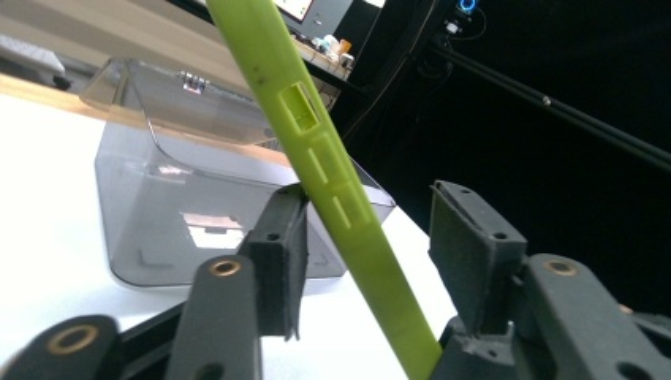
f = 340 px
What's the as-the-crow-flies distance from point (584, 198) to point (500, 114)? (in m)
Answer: About 0.42 meters.
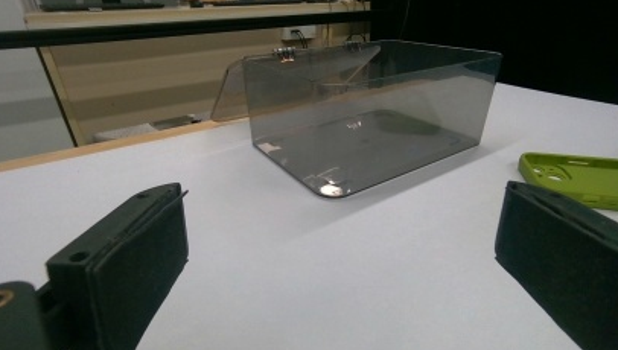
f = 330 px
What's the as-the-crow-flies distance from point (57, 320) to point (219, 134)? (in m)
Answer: About 0.38 meters.
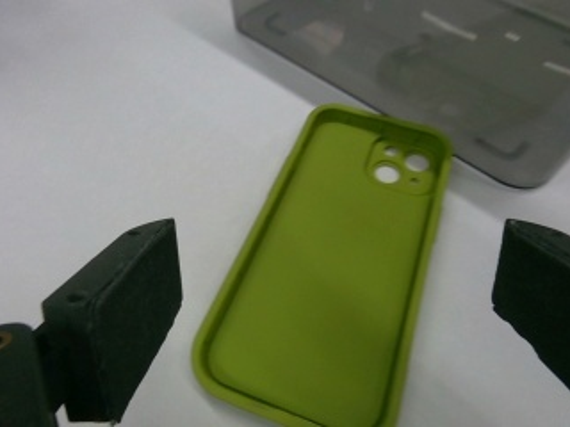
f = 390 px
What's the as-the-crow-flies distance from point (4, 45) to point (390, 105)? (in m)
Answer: About 0.26 meters.
